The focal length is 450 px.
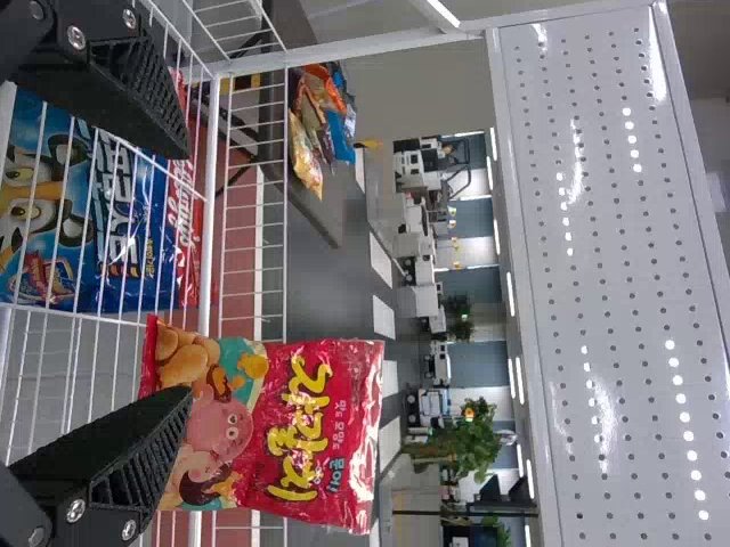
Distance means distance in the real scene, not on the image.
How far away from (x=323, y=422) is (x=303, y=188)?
109.5cm

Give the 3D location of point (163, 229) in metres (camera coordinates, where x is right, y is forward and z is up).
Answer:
(-0.219, 0.475, 0.044)

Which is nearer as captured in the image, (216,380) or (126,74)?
(126,74)

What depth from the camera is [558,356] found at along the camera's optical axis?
1.383 ft

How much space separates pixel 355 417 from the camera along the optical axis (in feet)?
1.379

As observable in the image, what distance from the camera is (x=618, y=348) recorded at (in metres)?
0.412

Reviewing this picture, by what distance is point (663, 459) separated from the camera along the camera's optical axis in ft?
1.258

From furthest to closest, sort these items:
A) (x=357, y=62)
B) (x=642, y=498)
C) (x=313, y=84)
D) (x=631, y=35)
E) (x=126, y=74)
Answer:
(x=357, y=62)
(x=313, y=84)
(x=631, y=35)
(x=642, y=498)
(x=126, y=74)

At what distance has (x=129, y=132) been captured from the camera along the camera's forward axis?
13.5 centimetres

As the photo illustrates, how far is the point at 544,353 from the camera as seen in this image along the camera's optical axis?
16.71 inches

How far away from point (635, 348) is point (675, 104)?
0.256 meters

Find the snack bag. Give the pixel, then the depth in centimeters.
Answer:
[297, 438], 39.3 centimeters

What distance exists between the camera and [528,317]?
43.2cm

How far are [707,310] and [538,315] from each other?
14.7 cm

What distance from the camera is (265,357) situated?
408 mm

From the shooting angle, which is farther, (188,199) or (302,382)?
(188,199)

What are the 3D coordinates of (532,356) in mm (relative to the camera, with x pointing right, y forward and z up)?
(153, 423, -81)

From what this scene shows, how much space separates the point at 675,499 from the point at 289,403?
338 millimetres
